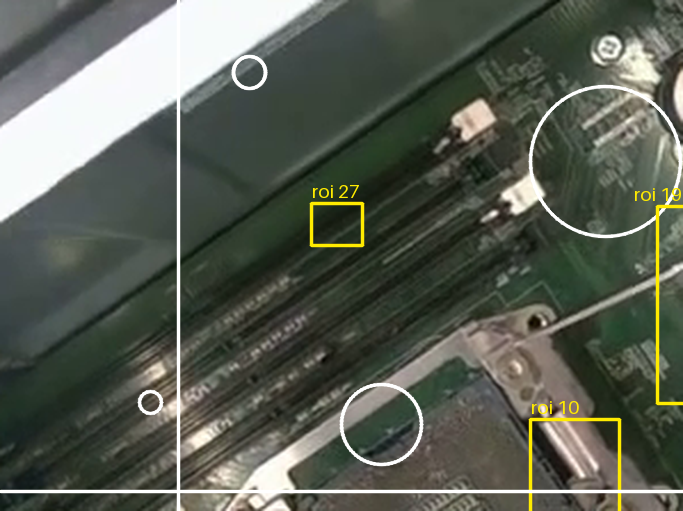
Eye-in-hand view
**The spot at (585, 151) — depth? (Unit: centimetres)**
22.6 cm

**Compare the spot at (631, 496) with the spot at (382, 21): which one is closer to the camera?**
the spot at (382, 21)

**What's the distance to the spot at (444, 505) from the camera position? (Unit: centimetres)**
22.5 cm

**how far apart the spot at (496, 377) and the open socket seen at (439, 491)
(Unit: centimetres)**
3.3 cm

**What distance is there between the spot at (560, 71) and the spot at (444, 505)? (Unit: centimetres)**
11.4 cm

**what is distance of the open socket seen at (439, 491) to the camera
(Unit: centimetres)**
22.5 cm

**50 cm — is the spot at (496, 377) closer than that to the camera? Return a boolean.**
true

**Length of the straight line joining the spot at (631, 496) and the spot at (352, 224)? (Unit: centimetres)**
9.6 cm

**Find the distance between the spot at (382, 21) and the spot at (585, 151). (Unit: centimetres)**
9.5 cm

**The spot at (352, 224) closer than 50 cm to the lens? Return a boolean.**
true

